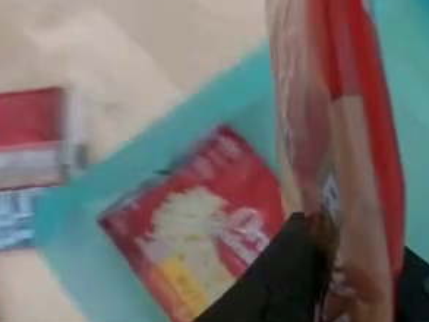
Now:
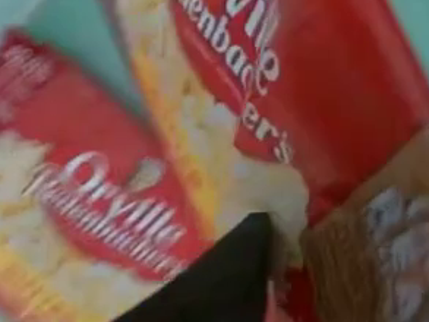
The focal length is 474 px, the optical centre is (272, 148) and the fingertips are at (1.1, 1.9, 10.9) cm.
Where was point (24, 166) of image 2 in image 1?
[209, 210]
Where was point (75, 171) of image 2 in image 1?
[241, 220]
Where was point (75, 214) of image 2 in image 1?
[235, 249]
